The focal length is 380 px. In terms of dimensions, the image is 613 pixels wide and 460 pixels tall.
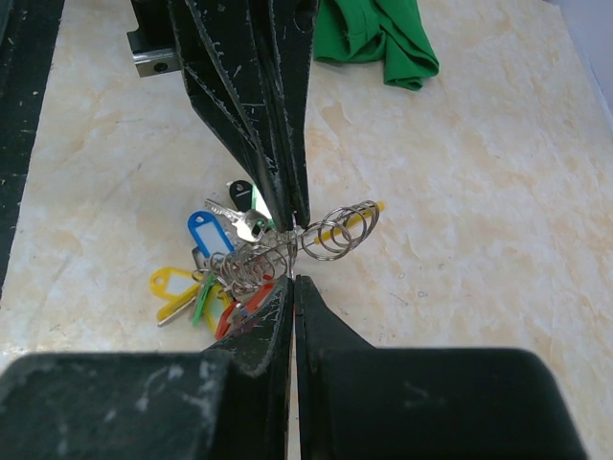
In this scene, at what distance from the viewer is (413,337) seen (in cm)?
31.7

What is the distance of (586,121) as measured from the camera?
545mm

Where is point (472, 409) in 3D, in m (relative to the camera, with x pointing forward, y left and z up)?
(0.031, -0.014, -0.015)

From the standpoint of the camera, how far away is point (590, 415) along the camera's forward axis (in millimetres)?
355

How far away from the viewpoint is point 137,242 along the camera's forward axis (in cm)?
26.6

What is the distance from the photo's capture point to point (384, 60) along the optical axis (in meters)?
0.428

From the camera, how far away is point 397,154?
0.384m

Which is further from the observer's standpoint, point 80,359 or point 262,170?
point 262,170

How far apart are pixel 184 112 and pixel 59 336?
7.61 inches

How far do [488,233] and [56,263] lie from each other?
38.4cm

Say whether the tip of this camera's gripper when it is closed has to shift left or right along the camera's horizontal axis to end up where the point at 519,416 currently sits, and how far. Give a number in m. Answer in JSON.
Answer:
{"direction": "right", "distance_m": 0.021}

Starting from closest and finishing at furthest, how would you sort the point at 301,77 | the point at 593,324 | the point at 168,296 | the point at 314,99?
1. the point at 301,77
2. the point at 168,296
3. the point at 314,99
4. the point at 593,324

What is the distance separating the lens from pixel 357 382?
0.032 m

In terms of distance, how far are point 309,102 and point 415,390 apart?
36.5 cm

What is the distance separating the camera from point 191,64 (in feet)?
0.498

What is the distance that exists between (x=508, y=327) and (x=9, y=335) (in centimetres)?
39.6

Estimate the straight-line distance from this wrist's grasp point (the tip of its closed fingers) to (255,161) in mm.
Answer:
53

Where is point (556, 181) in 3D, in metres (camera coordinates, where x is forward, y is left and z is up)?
(0.466, -0.313, 0.065)

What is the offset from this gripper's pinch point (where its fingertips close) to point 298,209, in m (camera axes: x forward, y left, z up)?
(0.008, 0.000, 0.030)

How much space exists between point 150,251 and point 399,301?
0.674 ft

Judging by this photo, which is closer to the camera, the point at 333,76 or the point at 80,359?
the point at 80,359

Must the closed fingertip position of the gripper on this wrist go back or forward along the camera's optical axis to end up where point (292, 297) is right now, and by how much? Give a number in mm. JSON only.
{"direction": "back", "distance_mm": 31}

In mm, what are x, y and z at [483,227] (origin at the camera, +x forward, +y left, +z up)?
(392, -185, 6)

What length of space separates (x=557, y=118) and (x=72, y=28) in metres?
0.585

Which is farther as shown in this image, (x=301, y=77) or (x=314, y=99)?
(x=314, y=99)

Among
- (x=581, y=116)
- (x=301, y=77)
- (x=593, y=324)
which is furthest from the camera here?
(x=581, y=116)

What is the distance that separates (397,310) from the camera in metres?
0.320
